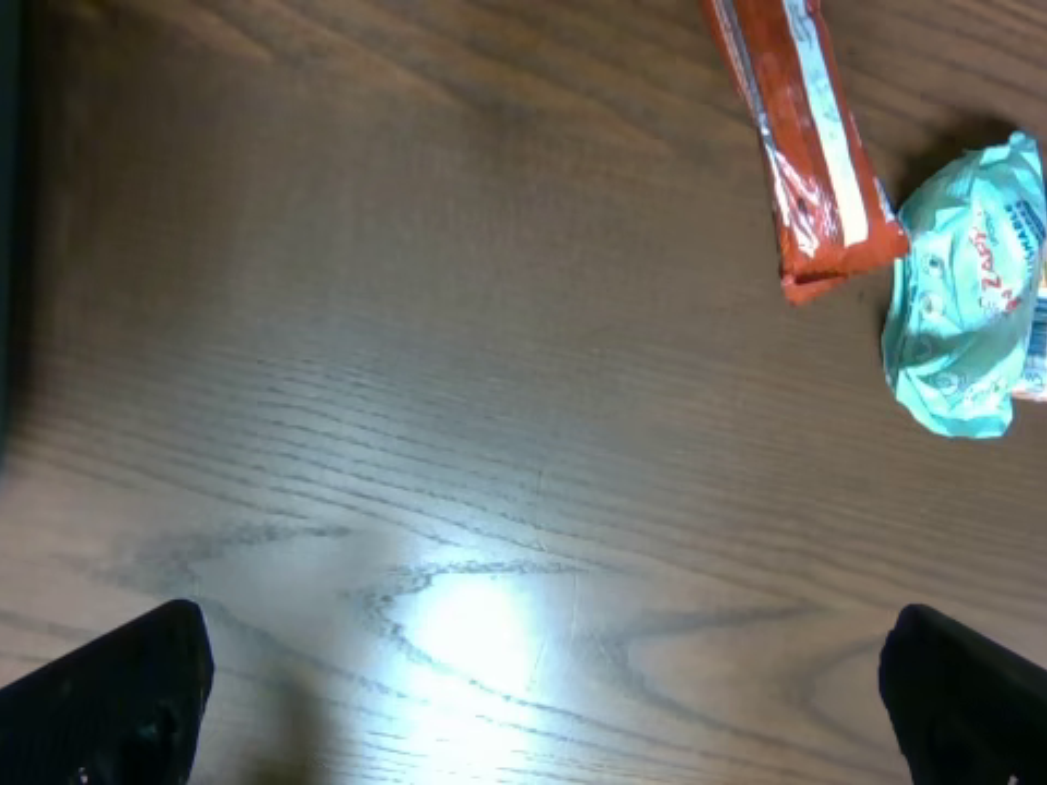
length estimate for the teal packet @ <976, 219>: 11.4 centimetres
